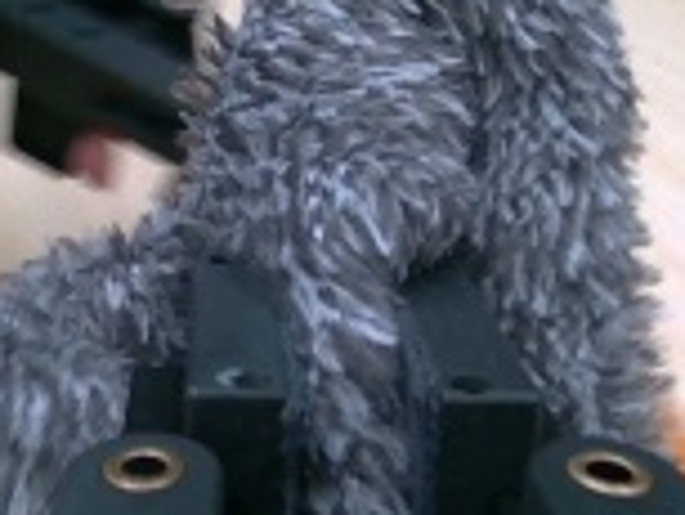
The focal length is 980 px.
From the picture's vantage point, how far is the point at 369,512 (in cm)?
8.2

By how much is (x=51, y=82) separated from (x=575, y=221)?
12.2 cm

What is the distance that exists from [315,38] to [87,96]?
0.312ft

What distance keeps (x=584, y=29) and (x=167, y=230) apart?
49 mm

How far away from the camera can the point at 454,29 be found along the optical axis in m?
0.107

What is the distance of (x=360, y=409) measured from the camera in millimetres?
85

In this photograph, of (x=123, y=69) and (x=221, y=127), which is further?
(x=123, y=69)

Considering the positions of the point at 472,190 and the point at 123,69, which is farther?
the point at 123,69

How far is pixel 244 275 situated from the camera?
93 millimetres

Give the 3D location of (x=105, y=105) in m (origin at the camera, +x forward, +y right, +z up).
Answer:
(0.188, -0.047, 0.030)

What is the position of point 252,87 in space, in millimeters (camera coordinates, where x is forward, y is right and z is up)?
(102, -10, 18)

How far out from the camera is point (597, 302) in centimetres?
9.9

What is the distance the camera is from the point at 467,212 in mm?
97

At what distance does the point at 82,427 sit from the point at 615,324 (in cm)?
5.3

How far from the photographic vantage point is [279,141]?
98mm

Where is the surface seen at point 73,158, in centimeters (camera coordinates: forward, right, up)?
(21.5, -6.1, 2.2)

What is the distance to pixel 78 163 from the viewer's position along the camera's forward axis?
0.217m

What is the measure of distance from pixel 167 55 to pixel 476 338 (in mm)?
121

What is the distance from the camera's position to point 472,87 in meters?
0.105
